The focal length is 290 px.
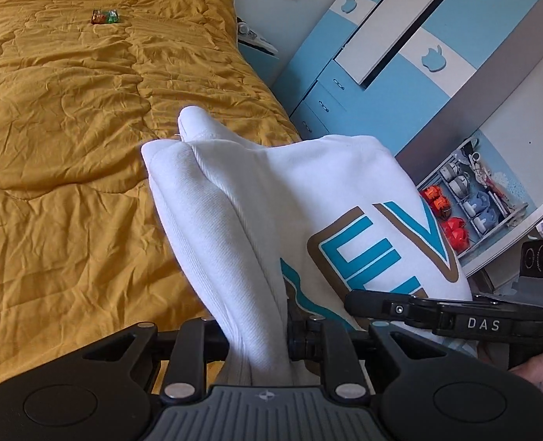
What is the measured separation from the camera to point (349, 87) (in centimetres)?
154.6

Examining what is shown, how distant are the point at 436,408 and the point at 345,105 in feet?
5.709

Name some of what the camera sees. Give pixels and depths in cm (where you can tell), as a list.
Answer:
- white shirt (264, 218)
- small colourful packet (105, 16): 64.7 cm

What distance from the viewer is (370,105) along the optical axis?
56.75 inches

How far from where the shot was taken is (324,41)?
1.711 meters

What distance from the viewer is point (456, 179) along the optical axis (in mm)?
1365

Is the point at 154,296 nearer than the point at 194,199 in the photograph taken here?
No

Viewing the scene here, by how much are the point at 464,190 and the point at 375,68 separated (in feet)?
2.674

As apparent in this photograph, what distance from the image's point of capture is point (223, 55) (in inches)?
32.10

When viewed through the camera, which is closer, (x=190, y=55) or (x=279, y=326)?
(x=279, y=326)

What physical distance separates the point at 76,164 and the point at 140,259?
153 millimetres

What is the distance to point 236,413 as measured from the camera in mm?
51

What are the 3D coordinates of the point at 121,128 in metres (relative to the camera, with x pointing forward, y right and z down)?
(0.367, -0.215, -0.135)

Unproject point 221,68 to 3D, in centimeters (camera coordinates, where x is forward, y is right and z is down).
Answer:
(72.9, -13.7, -42.7)

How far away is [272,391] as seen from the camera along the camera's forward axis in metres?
0.059

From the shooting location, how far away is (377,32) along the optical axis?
1.357m

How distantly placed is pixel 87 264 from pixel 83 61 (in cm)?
44.7

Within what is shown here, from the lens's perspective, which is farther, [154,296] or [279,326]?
[154,296]
